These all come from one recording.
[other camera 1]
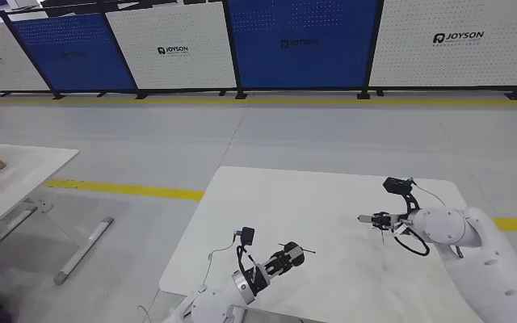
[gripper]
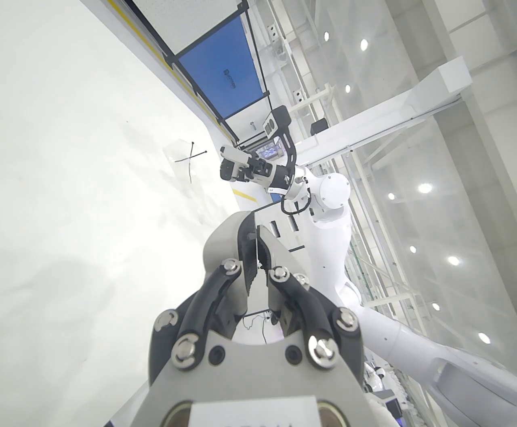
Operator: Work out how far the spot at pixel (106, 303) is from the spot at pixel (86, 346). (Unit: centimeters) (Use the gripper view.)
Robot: 4
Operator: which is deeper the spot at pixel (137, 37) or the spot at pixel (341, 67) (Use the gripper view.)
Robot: spot at pixel (341, 67)
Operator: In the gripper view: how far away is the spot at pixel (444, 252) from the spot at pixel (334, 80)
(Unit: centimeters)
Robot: 402
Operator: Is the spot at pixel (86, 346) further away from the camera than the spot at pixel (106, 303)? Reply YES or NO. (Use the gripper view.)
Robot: NO.
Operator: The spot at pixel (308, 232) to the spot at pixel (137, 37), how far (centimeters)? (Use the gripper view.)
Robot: 199
